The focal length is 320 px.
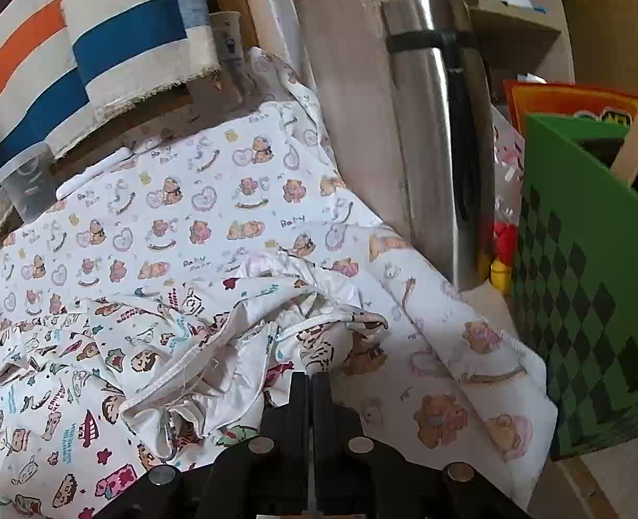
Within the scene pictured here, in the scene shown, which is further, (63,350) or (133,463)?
(63,350)

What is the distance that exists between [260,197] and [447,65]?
11.24 inches

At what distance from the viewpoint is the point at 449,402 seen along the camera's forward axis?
15.9 cm

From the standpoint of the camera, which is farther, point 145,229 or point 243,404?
point 145,229

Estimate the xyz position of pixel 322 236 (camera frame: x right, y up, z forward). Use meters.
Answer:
(0.003, 0.025, 0.340)

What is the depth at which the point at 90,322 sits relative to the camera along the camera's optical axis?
0.908 ft

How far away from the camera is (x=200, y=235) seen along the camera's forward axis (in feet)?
1.284

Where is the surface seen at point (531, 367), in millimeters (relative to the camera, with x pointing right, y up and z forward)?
(117, -55, 139)

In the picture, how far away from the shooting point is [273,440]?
7.4 cm

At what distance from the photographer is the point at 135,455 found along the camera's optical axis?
0.496 feet

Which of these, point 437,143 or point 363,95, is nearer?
point 437,143

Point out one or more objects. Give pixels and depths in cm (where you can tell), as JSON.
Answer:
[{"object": "plastic cup", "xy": [30, 184]}, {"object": "steel flask", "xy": [434, 118], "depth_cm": 19.2}, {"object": "sheet", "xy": [205, 197], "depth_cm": 39.5}, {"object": "green checked box", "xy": [622, 311]}]

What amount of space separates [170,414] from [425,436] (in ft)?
0.468

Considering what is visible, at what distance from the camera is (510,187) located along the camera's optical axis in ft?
0.689

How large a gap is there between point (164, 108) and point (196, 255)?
0.279 metres

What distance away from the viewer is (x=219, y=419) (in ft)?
0.514

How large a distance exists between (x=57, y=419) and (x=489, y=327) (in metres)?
0.341

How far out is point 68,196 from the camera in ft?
1.186
